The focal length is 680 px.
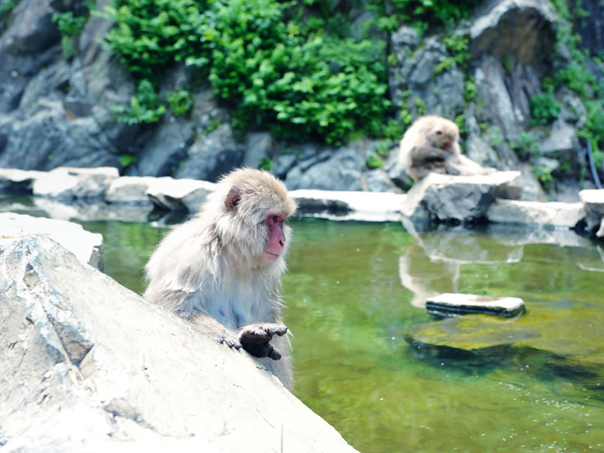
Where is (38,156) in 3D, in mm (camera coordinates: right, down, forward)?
(-5965, -1574, 15405)

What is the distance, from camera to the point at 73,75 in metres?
15.8

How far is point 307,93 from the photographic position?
1430 centimetres

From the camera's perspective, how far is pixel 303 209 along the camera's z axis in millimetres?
11828

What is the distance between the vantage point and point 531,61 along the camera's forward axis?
46.8ft

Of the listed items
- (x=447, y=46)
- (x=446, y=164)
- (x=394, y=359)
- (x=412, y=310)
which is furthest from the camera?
(x=447, y=46)

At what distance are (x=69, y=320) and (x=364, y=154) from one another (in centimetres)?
1228

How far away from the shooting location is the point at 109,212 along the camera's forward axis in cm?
1138

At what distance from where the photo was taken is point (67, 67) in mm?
16088

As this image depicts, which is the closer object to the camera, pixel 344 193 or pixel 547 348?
pixel 547 348

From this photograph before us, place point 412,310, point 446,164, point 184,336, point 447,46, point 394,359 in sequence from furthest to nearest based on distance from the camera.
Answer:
point 447,46
point 446,164
point 412,310
point 394,359
point 184,336

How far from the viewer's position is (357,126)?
14.4 metres

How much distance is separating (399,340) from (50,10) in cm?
1431

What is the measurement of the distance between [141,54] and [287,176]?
4.39 meters

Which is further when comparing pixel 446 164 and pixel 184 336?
pixel 446 164

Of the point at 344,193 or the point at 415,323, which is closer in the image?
the point at 415,323

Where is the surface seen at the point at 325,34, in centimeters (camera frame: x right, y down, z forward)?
(55, -438, 1547)

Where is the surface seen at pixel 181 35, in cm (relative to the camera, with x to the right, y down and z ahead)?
(-264, -419, 1494)

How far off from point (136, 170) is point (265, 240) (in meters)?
12.5

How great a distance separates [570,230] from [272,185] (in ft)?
25.2

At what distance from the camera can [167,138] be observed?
14733 millimetres

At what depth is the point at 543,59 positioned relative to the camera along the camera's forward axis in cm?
1449

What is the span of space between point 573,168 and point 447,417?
36.8 feet
